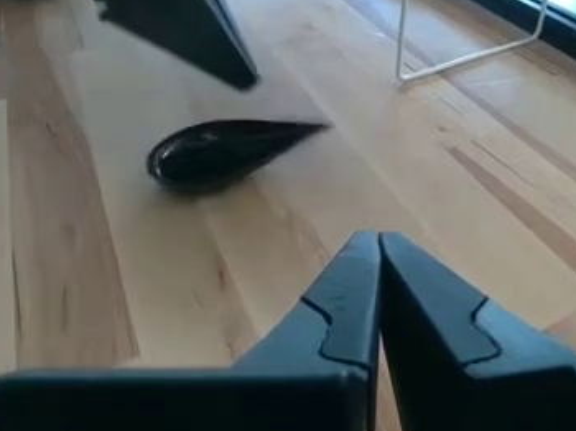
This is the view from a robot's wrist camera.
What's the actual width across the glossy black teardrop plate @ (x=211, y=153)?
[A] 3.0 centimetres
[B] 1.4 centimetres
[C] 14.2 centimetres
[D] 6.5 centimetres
[A]
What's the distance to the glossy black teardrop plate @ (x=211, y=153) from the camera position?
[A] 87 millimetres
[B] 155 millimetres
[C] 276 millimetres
[C]
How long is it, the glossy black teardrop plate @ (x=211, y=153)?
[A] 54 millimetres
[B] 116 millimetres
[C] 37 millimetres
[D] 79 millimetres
[D]
